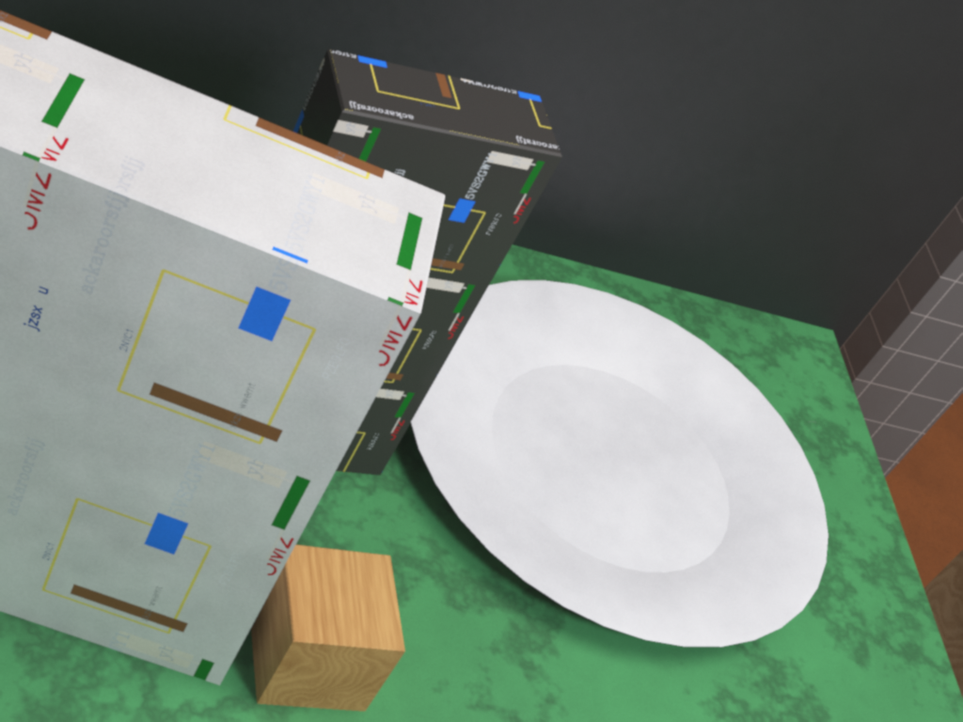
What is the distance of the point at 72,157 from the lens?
412 millimetres

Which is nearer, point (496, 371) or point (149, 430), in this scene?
point (149, 430)

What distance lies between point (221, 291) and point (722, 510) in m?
0.356

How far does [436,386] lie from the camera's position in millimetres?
685

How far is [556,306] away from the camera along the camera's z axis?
760 mm

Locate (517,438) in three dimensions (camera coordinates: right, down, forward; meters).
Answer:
(0.016, 0.035, 0.697)

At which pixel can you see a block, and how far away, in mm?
(327, 631), 534 mm

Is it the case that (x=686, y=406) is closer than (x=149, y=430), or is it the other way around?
(x=149, y=430)

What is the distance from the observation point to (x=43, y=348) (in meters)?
0.451

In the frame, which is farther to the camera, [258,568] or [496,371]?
[496,371]

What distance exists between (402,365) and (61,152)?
0.215 meters

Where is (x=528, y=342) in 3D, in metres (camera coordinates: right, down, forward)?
(0.023, -0.009, 0.740)

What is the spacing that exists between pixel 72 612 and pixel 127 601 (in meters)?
0.022

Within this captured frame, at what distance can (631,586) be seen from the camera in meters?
0.655

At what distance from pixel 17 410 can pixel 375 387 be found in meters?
0.112

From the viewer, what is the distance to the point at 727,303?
84.7cm

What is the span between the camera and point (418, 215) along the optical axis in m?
0.456

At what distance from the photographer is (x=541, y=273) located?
2.614ft
